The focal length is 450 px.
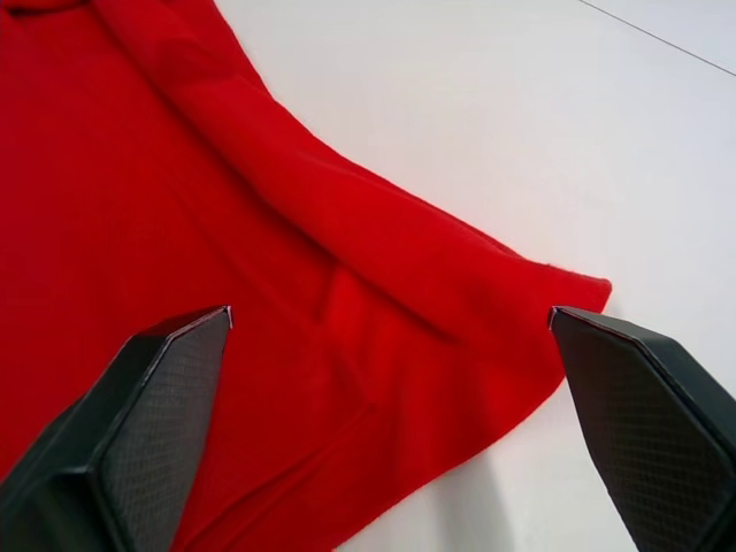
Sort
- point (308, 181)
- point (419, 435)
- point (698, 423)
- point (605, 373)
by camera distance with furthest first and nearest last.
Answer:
point (308, 181) → point (419, 435) → point (605, 373) → point (698, 423)

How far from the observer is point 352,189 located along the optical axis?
0.16 metres

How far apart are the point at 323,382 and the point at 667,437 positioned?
0.08m

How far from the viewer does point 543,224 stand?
0.17 m

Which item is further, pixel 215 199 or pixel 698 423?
pixel 215 199

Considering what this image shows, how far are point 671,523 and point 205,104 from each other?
0.20 meters

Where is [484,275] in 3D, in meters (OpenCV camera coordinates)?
(0.037, 0.001, 0.140)

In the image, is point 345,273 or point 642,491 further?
point 345,273

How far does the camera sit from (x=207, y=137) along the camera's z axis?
0.610 feet

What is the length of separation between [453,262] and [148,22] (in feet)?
0.72

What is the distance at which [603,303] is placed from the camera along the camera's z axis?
14.2 cm

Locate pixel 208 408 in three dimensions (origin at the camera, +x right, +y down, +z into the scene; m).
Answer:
(-0.031, 0.026, 0.087)

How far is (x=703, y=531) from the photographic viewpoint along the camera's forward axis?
57 mm

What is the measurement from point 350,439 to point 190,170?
12.3cm

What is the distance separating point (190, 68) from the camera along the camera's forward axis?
0.21m

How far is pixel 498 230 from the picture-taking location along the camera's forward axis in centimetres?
15.9

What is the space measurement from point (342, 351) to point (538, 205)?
3.93 inches

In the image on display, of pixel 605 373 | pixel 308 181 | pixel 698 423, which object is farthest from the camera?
pixel 308 181

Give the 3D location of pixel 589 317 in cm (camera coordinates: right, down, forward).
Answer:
(4.3, 0.9, 8.7)

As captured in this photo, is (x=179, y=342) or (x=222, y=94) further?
(x=222, y=94)

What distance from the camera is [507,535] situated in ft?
0.36

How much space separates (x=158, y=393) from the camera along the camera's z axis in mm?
66

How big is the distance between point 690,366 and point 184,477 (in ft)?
0.27
